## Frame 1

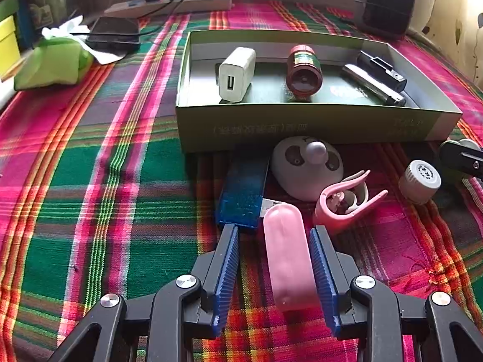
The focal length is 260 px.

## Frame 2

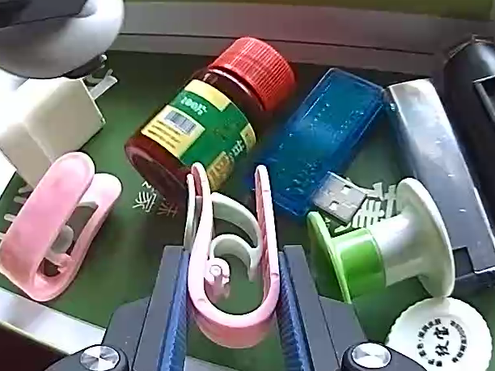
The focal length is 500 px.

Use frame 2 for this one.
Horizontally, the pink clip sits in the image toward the left.
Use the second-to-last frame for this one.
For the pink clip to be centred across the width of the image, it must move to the left.
